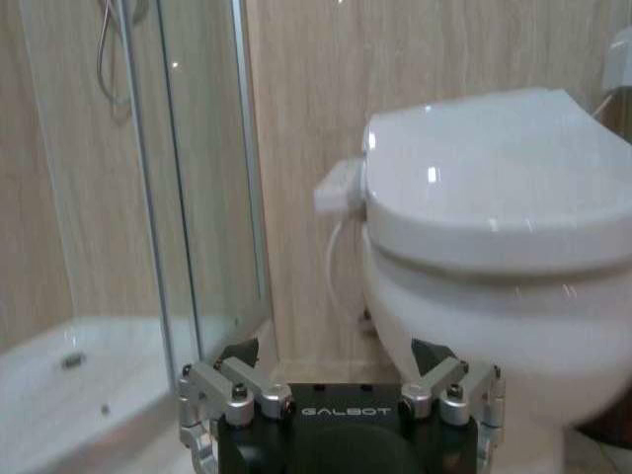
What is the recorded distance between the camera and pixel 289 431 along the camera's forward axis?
128 mm

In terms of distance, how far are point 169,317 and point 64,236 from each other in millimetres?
879

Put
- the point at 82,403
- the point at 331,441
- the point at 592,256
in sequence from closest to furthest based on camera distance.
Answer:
the point at 331,441, the point at 592,256, the point at 82,403

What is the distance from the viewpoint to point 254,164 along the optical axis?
42.39 inches

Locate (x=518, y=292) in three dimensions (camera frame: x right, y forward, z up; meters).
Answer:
(0.203, 0.325, -0.041)

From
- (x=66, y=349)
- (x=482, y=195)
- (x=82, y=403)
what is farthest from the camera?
(x=66, y=349)

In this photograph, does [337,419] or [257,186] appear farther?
[257,186]

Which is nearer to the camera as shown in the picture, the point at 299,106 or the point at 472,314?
the point at 472,314

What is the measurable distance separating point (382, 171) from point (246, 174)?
667 millimetres

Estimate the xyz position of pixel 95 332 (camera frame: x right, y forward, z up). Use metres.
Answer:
(-0.865, 1.229, -0.270)

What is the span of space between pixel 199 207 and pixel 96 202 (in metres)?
0.434

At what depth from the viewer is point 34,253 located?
117.0 cm

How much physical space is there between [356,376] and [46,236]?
122.1 cm

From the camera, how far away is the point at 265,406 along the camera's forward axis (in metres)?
0.134

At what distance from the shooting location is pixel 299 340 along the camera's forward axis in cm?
115.4

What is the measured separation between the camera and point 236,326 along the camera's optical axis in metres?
0.944

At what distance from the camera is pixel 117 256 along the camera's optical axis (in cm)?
123.8

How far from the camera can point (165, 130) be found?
0.726 meters

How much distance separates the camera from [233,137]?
1087 mm

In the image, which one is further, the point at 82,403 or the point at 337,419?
the point at 82,403

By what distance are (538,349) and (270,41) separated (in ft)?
3.217

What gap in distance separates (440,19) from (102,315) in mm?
1461

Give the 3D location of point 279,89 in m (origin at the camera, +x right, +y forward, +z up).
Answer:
(-0.128, 1.046, 0.366)
